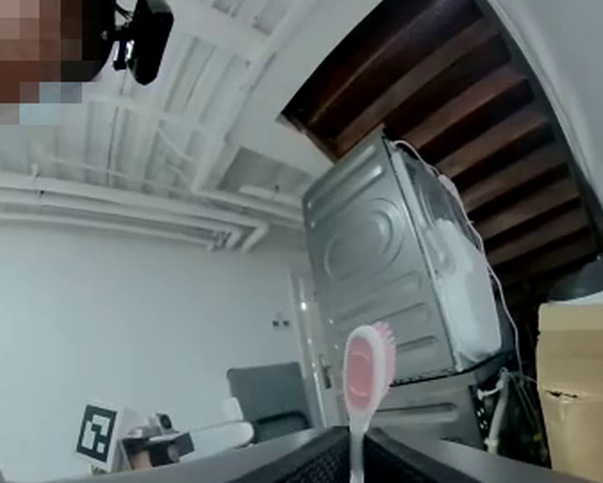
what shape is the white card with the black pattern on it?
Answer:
square
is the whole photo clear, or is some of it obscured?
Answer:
the top left corner is pixelated, so that bit can't be made out.
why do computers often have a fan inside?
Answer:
it moves air over the hot parts so they don't overheat.
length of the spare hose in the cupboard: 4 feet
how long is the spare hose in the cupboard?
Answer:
the spare hose is 4 feet long.
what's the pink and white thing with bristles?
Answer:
a brush
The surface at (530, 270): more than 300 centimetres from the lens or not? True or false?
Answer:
false
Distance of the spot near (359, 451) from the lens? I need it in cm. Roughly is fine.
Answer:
8 centimetres
